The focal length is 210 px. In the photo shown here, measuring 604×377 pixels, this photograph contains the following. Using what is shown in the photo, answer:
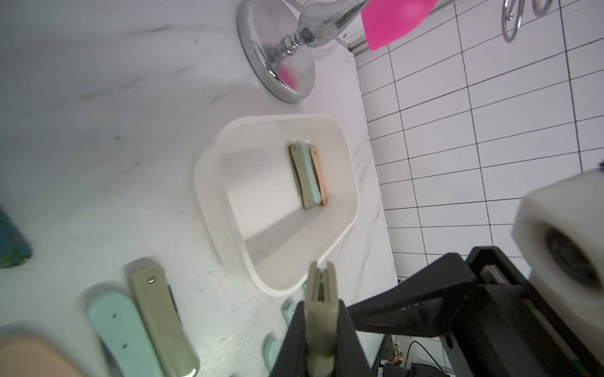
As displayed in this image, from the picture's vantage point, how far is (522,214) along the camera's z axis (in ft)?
0.300

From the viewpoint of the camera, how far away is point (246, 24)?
0.275 metres

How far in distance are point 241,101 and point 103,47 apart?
128mm

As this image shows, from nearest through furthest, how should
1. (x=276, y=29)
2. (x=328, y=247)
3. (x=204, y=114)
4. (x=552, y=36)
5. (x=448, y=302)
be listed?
(x=448, y=302) → (x=204, y=114) → (x=328, y=247) → (x=276, y=29) → (x=552, y=36)

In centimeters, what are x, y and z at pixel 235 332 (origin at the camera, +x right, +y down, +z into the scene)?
(-8.2, 14.1, 22.3)

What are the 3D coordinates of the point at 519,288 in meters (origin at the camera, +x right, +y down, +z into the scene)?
(0.110, 0.049, 0.112)

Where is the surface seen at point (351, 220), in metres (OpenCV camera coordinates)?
(0.063, 0.046, 0.339)

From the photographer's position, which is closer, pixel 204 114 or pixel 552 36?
pixel 204 114

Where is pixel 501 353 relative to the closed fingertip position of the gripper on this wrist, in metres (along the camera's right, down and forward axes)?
(0.095, 0.027, 0.011)

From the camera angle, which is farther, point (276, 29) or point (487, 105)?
point (487, 105)

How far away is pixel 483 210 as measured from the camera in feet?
1.832

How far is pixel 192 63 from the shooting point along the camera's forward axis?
0.225m

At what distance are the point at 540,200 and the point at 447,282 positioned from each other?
60 mm

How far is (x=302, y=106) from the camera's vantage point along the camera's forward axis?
38.4 centimetres

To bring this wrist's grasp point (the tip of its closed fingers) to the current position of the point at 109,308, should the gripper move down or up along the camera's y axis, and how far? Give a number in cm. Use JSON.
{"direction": "down", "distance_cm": 2.5}

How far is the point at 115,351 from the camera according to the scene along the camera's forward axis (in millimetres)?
143

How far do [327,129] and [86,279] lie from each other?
30.7cm

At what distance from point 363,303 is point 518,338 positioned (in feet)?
0.232

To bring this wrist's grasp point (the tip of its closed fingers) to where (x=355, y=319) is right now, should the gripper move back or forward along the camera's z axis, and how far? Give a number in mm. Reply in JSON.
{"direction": "forward", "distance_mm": 29}

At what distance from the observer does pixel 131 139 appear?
17.3 centimetres

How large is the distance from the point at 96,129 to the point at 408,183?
66.8 cm

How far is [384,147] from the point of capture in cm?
66.7

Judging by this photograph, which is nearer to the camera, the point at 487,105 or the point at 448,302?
the point at 448,302

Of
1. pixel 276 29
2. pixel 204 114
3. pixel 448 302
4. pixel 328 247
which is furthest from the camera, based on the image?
pixel 276 29

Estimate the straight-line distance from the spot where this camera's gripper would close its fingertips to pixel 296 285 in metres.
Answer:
0.128

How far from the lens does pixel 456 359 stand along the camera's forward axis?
0.446ft

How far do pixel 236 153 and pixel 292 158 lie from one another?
0.314 feet
